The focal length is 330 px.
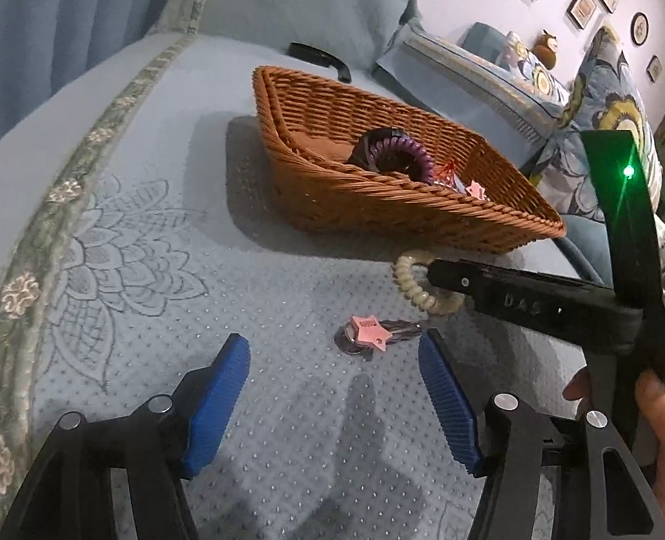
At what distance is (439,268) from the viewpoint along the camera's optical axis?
0.21 meters

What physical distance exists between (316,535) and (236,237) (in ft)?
0.53

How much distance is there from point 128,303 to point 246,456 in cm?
8.8

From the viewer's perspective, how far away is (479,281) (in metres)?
0.16

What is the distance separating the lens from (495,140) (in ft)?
1.93

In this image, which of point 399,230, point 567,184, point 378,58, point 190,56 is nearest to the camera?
point 399,230

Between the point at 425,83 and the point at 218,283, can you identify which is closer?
the point at 218,283

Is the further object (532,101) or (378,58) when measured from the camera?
(378,58)

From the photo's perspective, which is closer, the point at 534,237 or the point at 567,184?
the point at 534,237

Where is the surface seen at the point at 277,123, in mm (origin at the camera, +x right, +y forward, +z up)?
(-31, 173, 82)

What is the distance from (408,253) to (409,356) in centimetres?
8.2

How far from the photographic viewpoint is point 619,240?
0.11 meters

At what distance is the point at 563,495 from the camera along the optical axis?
5.3 cm

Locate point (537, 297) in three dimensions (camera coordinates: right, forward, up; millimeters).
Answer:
(90, 126, -13)

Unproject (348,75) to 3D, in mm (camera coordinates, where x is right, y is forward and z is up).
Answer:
(41, 747, 500)

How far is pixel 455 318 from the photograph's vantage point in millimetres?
210

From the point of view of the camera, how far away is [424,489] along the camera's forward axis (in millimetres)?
120

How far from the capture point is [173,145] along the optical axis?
0.778ft

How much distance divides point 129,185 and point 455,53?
927 mm

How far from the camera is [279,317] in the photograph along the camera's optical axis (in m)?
0.16

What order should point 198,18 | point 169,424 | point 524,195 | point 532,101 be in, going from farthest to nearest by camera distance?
point 198,18 → point 532,101 → point 524,195 → point 169,424

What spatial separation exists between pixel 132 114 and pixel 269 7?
844 millimetres

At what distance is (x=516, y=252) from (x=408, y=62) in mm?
840
